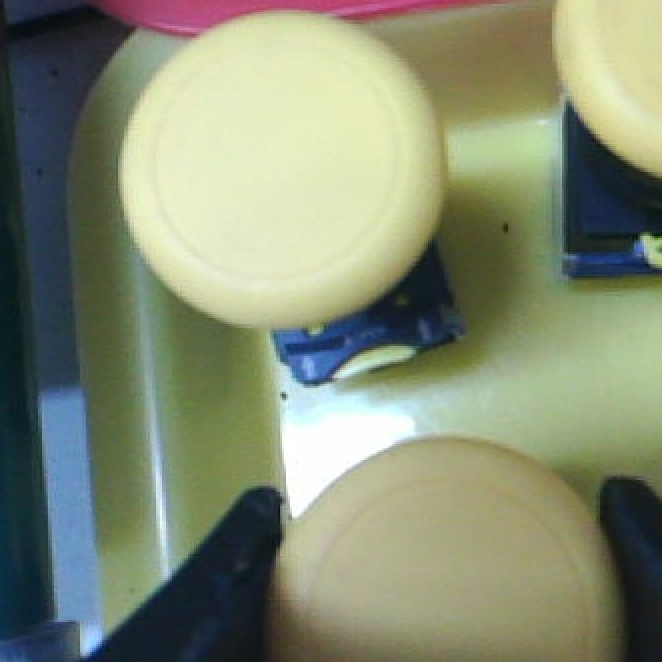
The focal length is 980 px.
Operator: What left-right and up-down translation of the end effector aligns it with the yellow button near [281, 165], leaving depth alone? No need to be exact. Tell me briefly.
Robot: Correction is 2 cm left and 4 cm up.
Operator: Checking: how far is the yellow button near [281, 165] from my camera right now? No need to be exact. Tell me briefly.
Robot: Roughly 11 cm.
